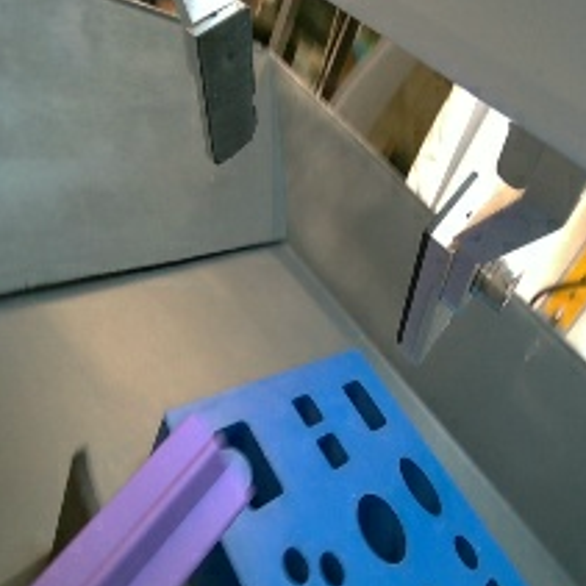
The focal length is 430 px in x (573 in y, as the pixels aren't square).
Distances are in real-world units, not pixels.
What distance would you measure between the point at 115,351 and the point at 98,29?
0.787 feet

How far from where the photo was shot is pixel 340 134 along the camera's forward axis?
0.598 meters

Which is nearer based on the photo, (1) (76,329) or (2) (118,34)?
(1) (76,329)

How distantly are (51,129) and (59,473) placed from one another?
0.226m

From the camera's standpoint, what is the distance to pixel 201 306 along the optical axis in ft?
1.491

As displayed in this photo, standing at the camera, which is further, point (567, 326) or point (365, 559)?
point (567, 326)

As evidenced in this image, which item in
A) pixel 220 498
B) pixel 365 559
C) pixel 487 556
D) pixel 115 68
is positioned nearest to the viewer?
pixel 220 498

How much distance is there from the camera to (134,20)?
458 millimetres

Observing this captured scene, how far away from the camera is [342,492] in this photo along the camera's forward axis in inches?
12.51

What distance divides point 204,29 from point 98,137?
319mm

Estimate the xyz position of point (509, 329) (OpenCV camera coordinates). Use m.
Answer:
(0.254, 0.032, 0.503)

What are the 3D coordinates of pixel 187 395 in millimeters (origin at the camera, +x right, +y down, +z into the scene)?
(-91, 67, 372)

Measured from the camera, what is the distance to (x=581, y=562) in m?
0.464

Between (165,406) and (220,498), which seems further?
(165,406)

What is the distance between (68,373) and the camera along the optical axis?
0.330 meters

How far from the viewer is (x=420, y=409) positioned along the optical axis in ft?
1.761

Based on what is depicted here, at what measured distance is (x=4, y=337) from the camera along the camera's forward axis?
32.2 centimetres

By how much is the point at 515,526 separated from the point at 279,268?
0.365m

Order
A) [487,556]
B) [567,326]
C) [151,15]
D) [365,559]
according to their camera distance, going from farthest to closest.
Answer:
[567,326]
[151,15]
[487,556]
[365,559]

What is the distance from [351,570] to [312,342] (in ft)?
0.830

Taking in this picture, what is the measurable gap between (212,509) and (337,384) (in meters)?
0.221

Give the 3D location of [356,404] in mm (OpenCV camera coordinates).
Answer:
(63, 82, 421)

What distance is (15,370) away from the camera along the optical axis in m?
0.310
